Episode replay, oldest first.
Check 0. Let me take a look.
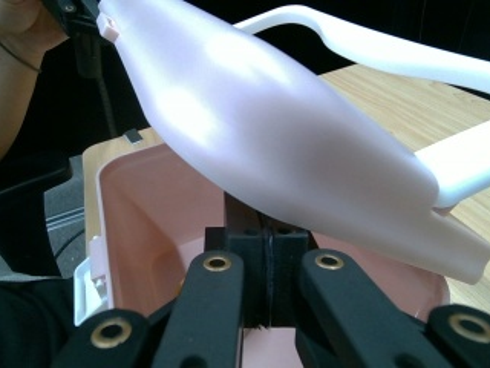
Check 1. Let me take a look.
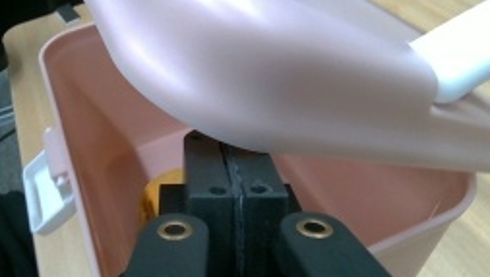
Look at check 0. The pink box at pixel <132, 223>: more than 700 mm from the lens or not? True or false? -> False
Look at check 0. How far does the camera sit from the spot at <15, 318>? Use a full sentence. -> The depth at the spot at <15, 318> is 286 mm.
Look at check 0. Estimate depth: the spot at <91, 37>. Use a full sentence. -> Relative to the camera, the spot at <91, 37> sits at a depth of 249 mm.
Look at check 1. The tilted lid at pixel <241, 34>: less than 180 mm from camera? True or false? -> True
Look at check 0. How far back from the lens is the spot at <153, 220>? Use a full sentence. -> The spot at <153, 220> is at a depth of 324 mm.
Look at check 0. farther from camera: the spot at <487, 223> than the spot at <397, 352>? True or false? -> True
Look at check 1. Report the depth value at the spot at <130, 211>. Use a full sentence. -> The spot at <130, 211> appears at a camera distance of 313 mm.
